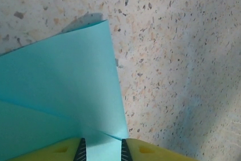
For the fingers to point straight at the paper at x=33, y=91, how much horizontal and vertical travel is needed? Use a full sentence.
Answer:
The lateral and vertical move bringing the gripper in line with the paper at x=33, y=91 is 0.024 m left and 0.032 m up.
